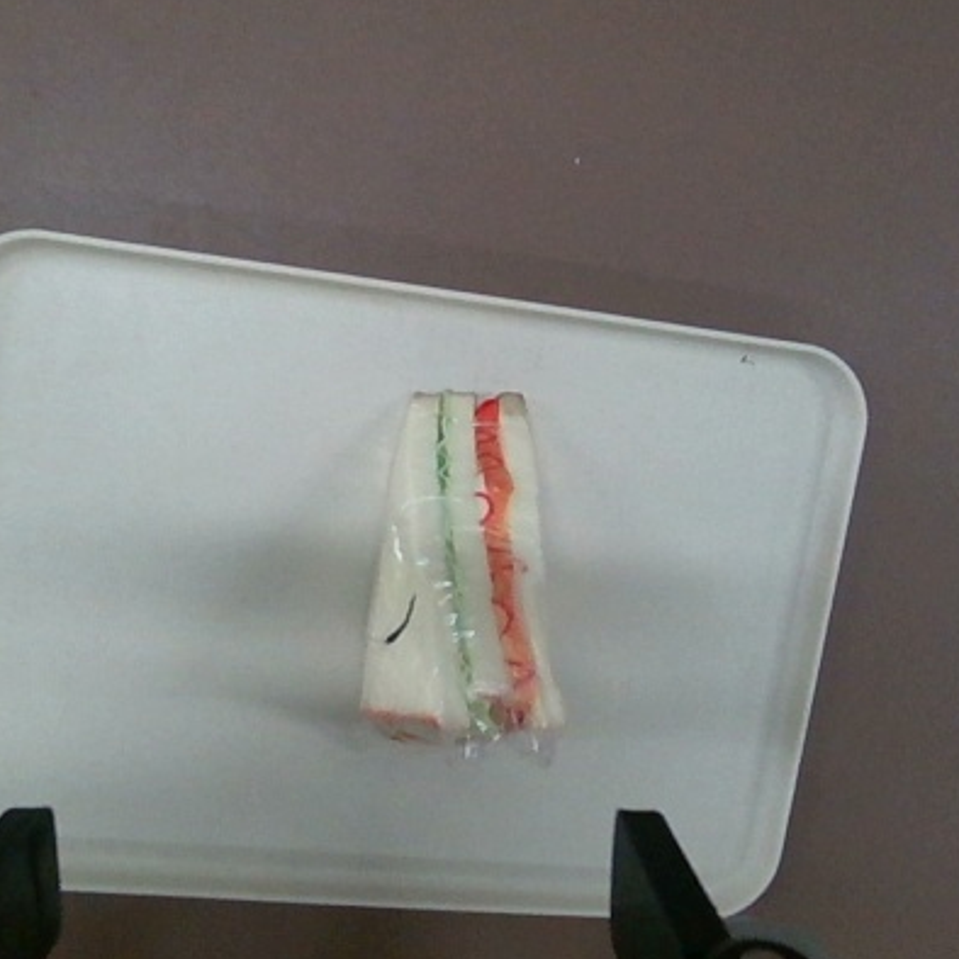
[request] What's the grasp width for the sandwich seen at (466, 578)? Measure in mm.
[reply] 63 mm.
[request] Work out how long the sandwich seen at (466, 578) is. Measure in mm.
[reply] 136 mm.
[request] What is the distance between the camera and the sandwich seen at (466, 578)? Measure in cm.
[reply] 35.2 cm.
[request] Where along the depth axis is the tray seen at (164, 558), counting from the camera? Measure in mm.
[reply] 381 mm.
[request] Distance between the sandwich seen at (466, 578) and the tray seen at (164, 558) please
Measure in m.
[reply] 0.124 m.
